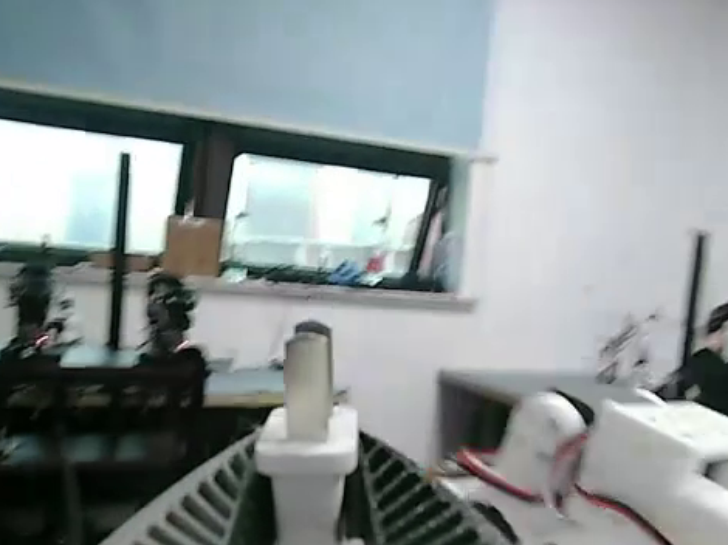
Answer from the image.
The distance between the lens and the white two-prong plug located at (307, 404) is 11.3 centimetres.
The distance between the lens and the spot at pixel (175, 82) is 170.2 centimetres.
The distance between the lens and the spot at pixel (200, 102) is 172.5 centimetres.
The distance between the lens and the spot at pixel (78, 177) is 171.5 centimetres.
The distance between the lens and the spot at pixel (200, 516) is 9.8 centimetres.
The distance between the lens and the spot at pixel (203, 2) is 171.0 centimetres.
